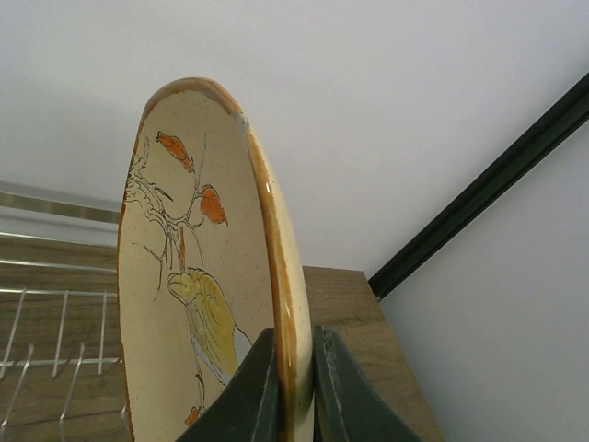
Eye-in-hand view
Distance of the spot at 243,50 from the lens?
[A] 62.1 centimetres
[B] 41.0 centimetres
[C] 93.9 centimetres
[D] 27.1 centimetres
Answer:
D
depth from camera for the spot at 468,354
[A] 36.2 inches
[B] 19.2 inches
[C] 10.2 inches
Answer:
B
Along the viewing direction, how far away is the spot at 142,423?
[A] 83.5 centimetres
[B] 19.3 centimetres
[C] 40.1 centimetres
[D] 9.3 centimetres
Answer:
B
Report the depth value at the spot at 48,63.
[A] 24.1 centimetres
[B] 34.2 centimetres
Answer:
A
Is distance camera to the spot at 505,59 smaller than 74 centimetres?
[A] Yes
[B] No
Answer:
A
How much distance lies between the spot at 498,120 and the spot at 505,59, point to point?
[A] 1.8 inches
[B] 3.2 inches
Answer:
B
